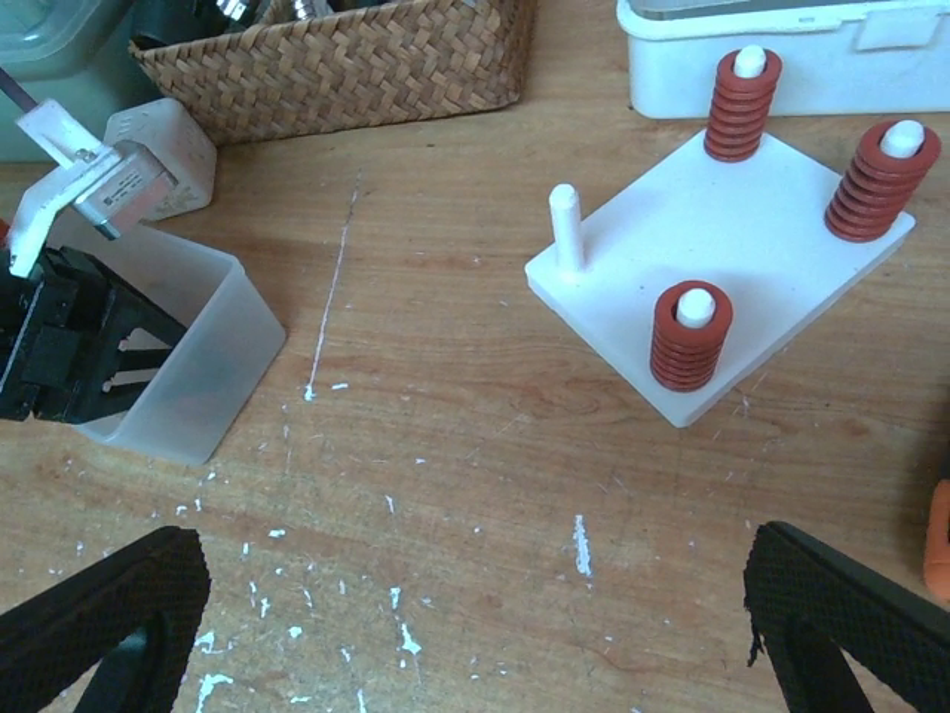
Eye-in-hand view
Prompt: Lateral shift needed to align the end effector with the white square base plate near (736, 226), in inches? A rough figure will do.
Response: 5 inches right, approximately.

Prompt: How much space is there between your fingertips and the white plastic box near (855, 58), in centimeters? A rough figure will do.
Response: That's about 34 centimeters.

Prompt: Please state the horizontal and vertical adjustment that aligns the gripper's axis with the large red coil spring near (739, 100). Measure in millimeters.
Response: It's 130 millimeters right and 57 millimeters up.

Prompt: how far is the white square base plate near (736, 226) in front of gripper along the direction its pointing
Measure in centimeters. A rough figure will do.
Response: 23 centimeters along the approach axis.

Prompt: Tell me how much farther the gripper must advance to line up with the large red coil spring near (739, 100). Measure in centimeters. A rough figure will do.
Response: Approximately 25 centimeters.

